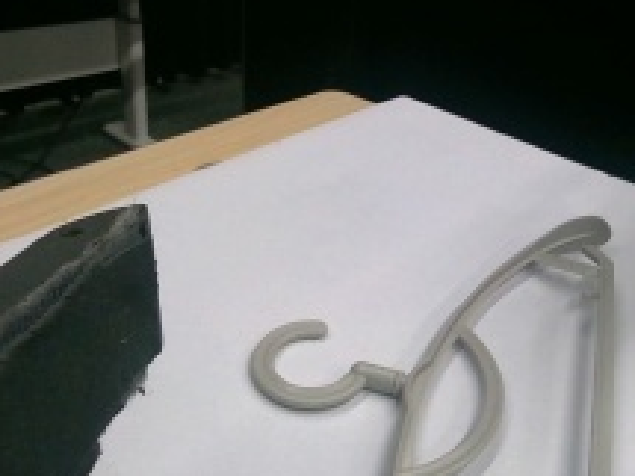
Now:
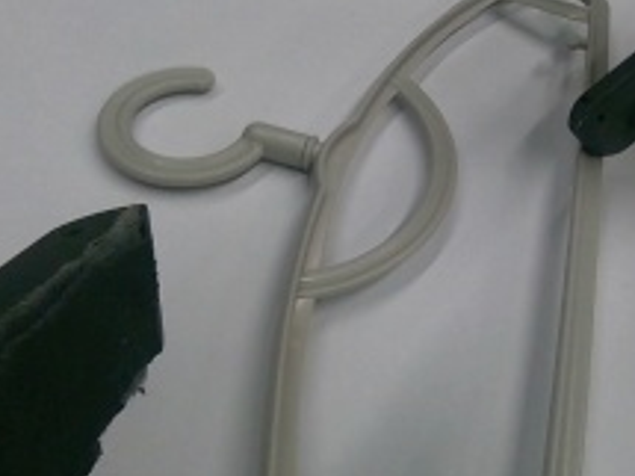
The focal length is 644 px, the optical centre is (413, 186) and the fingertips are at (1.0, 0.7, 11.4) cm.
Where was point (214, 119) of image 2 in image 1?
[329, 358]
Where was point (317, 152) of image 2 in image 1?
[403, 382]
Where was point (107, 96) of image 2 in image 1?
[256, 342]
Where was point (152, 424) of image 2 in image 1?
out of view
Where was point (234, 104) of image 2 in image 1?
[343, 347]
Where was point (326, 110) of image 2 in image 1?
[406, 352]
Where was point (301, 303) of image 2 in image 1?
out of view
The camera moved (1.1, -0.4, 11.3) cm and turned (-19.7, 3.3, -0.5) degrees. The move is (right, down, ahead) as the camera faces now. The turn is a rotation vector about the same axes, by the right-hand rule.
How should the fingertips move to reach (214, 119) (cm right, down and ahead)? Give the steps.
In image 1: (329, 358)
Lens distortion: small
Corrected for the turn = (329, 358) rotated by (19.7, -3.3, 0.5) degrees = (293, 132)
Shift in x = 293 − 214 = 79 px
Pixels from centre = 293 − 413 = -120 px
Depth = (focal length × move right − pixels from centre × move ahead) ÷ shift = (644 × 1.1 − (-120) × 11.3) ÷ 79 = (708.4 − (-1356)) ÷ 79 = 2064.4 ÷ 79 = 26.1 cm
Right of the camera = (x − centre x) × depth ÷ focal length = (214 − 413) × 26.1 ÷ 644 = -8.1 cm
Down from the camera = (y − centre y) × depth ÷ focal length = (119 − 186) × 26.1 ÷ 644 = -2.7 cm
Offset = (right, down, depth) − fingertips = (-8.1, -2.7, 26.1) − (1.0, 0.7, 11.4) = (-9.1, -3.4, 14.7) cm
Between the fingers? no
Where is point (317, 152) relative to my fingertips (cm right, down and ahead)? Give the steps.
In image 1: (403, 382)
Lens distortion: small
Corrected for the turn = (403, 382) rotated by (19.7, -3.3, 0.5) degrees = (366, 155)
Shift in x = 366 − 317 = 49 px
Pixels from centre = 366 − 413 = -47 px
Depth = (focal length × move right − pixels from centre × move ahead) ÷ shift = (644 × 1.1 − (-47) × 11.3) ÷ 49 = (708.4 − (-531.1)) ÷ 49 = 1239.5 ÷ 49 = 25.3 cm
Right of the camera = (x − centre x) × depth ÷ focal length = (317 − 413) × 25.3 ÷ 644 = -3.8 cm
Down from the camera = (y − centre y) × depth ÷ focal length = (152 − 186) × 25.3 ÷ 644 = -1.3 cm
Offset = (right, down, depth) − fingertips = (-3.8, -1.3, 25.3) − (1.0, 0.7, 11.4) = (-4.8, -2.0, 13.9) cm
Between the fingers? no
